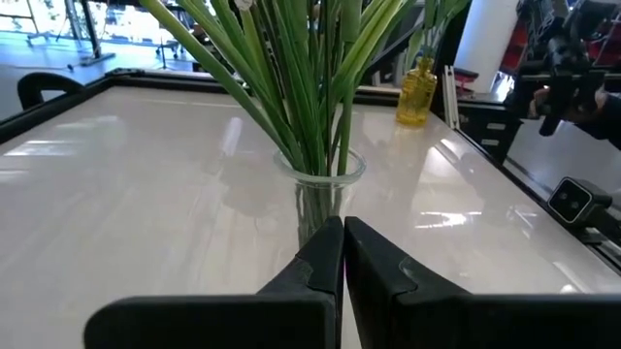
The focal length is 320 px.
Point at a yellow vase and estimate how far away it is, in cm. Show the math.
Position in the image: (417, 90)
Edges: (409, 125), (425, 58)
Size in pixels = sqrt((425 - 409)**2 + (125 - 58)**2) = 69 px
Actual size ~ 14.1 cm
Distance from the camera = focal length * actual size / size in pixels = 320 * 14.1 / 69 = 65.4 cm
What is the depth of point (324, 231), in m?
0.092
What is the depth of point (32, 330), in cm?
22.7
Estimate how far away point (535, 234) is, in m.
0.402
